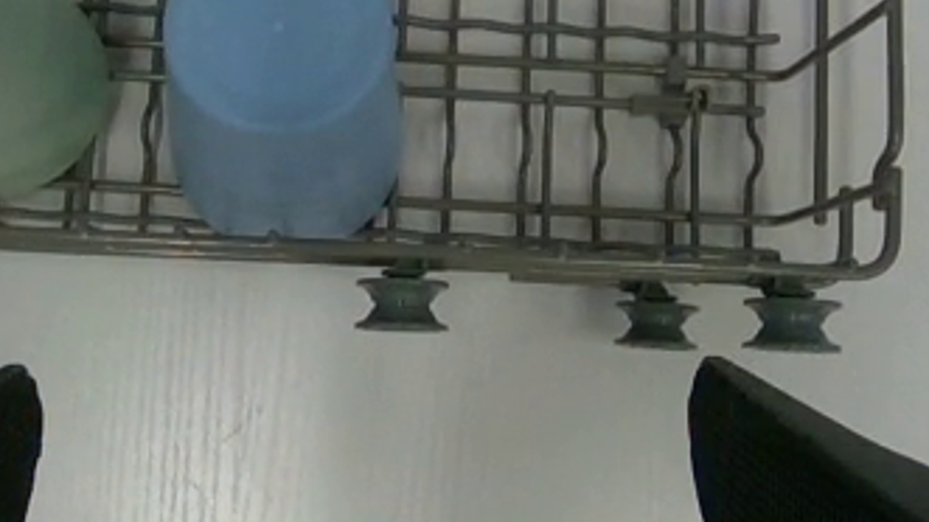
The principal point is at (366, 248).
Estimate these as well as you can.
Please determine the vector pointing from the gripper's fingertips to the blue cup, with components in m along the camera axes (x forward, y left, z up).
(0.138, 0.021, 0.063)
